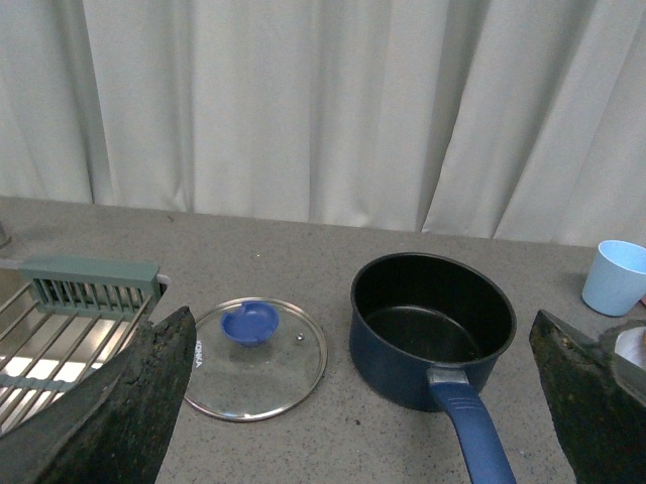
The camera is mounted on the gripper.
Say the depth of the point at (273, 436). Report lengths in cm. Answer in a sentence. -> The estimated depth of the point at (273, 436) from the camera is 37.5 centimeters.
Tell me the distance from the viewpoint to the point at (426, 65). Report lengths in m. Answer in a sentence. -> The estimated depth of the point at (426, 65) from the camera is 0.547 meters.
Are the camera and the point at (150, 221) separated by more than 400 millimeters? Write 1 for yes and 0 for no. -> 1
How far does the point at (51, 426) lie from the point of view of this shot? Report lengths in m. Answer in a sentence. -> From where the picture was taken, the point at (51, 426) is about 0.062 meters away.
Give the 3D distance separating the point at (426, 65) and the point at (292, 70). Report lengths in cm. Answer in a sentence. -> Between the point at (426, 65) and the point at (292, 70), the distance is 18.6 centimeters.
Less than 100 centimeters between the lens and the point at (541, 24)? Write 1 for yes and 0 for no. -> 1
